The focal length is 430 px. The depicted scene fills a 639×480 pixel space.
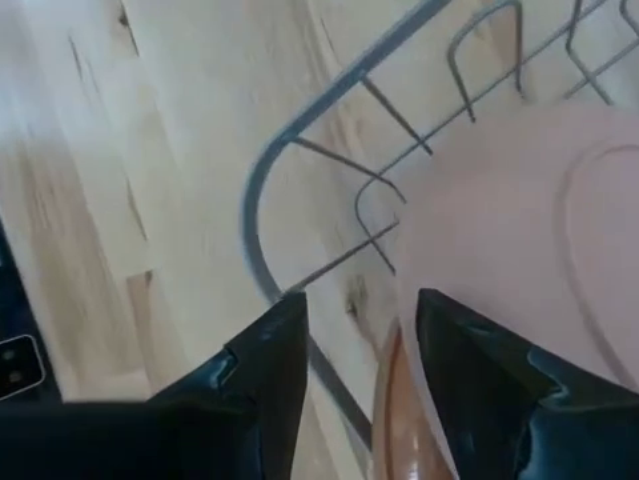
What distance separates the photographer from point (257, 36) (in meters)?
0.281

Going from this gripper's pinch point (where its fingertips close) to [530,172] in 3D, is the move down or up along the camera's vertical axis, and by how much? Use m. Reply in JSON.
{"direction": "up", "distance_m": 0.039}

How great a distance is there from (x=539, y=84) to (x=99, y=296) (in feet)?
1.128

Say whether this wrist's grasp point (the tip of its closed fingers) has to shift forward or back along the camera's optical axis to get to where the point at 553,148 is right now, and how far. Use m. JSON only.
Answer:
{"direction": "forward", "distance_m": 0.034}

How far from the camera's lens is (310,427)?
0.302 meters

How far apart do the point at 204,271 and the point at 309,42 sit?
0.561ft

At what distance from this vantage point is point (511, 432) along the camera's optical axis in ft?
0.223

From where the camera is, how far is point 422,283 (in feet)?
0.394

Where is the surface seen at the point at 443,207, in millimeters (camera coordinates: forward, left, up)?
(129, -37, 10)

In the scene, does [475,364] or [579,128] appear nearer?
[475,364]

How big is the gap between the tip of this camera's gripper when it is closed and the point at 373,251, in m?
0.166

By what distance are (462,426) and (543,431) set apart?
28 mm

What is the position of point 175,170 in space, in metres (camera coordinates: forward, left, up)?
(0.312, 0.103, 0.050)

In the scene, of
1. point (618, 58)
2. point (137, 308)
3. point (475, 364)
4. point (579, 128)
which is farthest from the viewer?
point (137, 308)

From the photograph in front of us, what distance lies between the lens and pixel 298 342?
0.269 ft

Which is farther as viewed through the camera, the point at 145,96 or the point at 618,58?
the point at 145,96

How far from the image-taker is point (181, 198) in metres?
0.313

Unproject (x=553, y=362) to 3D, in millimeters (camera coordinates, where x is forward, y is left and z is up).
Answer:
(67, -37, -19)

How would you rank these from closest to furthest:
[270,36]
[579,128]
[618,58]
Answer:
1. [579,128]
2. [618,58]
3. [270,36]

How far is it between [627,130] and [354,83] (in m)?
0.152

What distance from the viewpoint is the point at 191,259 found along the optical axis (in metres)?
0.317

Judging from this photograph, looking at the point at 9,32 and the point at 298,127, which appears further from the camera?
the point at 9,32

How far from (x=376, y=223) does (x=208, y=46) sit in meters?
0.165

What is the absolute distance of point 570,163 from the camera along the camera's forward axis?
139 millimetres

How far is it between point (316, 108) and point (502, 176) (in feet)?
0.543

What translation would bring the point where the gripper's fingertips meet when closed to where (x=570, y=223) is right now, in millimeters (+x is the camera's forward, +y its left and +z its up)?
(16, -61, 23)

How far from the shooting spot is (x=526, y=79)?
0.764ft
